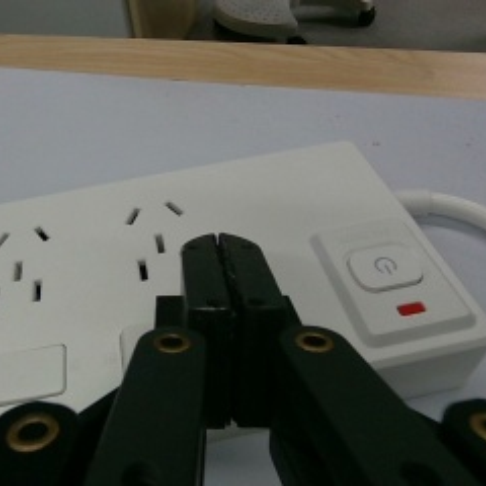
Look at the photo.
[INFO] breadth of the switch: 19 mm.
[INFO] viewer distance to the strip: 126 mm.
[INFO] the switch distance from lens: 116 mm.
